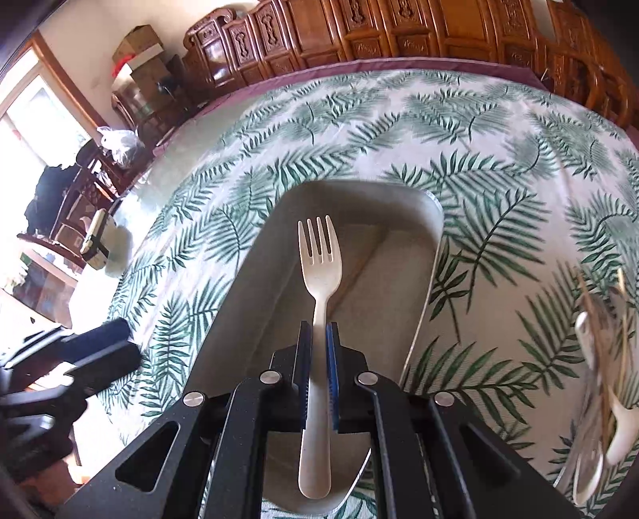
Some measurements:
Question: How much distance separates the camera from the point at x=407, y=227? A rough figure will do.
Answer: Approximately 18 cm.

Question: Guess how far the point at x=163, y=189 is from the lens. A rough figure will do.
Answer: 45 cm.

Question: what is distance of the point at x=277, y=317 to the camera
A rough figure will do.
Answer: Its depth is about 19 cm.

